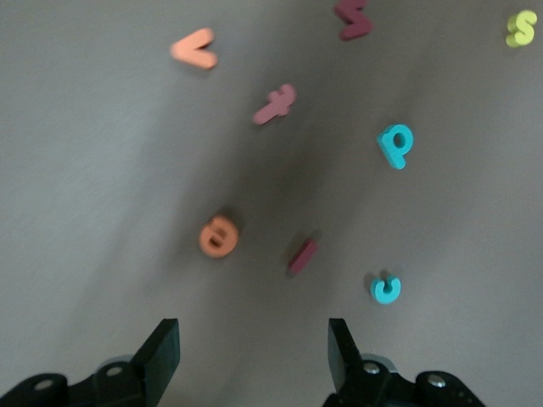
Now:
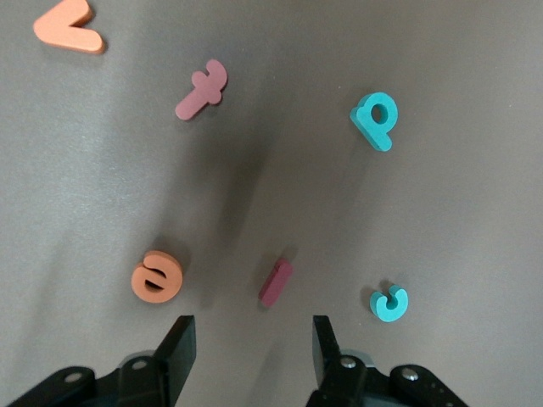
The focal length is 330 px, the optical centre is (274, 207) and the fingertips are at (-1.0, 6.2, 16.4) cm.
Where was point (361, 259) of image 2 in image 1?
[369, 250]
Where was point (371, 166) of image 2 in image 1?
[387, 179]
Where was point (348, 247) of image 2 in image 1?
[360, 239]
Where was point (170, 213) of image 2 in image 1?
[236, 190]
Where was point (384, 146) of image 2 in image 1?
[399, 165]
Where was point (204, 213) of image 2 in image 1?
[259, 194]
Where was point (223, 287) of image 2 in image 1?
[263, 254]
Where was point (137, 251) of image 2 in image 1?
[207, 213]
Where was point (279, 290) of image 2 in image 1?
[304, 262]
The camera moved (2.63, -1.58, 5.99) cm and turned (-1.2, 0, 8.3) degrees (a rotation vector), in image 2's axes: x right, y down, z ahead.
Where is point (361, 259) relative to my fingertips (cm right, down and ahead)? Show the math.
Same point in image 1: (369, 250)
Lens distortion: small
Without the rotation = (369, 250) rotated by (1.2, 0, -8.3) degrees = (374, 229)
Shift in y = 229 - 259 = -30 px
Pixels from centre = 229 - 207 = 22 px
Depth = (focal length × move down - pixels from centre × move ahead) / shift = (330 × (-1.58) - 22 × 5.99) / (-30) = (-521.4 - 131.78) / (-30) = -653.18 / (-30) = 21.8 cm
Right of the camera = (x - centre x) × depth / focal length = (361 - 274) × 21.8 / 330 = 5.7 cm
Down from the camera = (y - centre y) × depth / focal length = (259 - 207) × 21.8 / 330 = 3.4 cm
From the fingertips = (right, down, depth) - fingertips = (5.7, 3.4, 21.8) - (-1.0, 6.2, 16.4) = (6.7, -2.8, 5.4) cm
Would closing now pinch that exact spot? no
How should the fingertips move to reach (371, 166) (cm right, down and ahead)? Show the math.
Same point in image 1: (387, 179)
Lens distortion: small
Without the rotation = (387, 179) rotated by (1.2, 0, -8.3) degrees = (382, 156)
Shift in x = 382 - 371 = 11 px
Pixels from centre = 382 - 274 = 108 px
Depth = (focal length × move right - pixels from centre × move ahead) / shift = (330 × 2.63 - 108 × 5.99) / 11 = (867.9 - 646.92) / 11 = 220.98 / 11 = 20.1 cm
Right of the camera = (x - centre x) × depth / focal length = (371 - 274) × 20.1 / 330 = 5.9 cm
Down from the camera = (y - centre y) × depth / focal length = (166 - 207) × 20.1 / 330 = -2.5 cm
From the fingertips = (right, down, depth) - fingertips = (5.9, -2.5, 20.1) - (-1.0, 6.2, 16.4) = (6.9, -8.7, 3.7) cm
Would closing now pinch that exact spot? no
